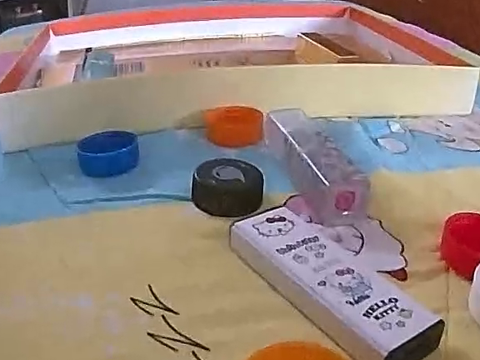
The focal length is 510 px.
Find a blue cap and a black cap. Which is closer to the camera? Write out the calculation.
Blue cap: at (105, 152), depth: about 23.8 cm
Black cap: at (225, 187), depth: about 20.0 cm
Compare the depths: 20.0 < 23.8
Closer: black cap
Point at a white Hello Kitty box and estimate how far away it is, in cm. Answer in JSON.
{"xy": [355, 307], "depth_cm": 14.6}
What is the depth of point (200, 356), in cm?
14.0
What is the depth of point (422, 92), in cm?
30.6
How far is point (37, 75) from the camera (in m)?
0.34
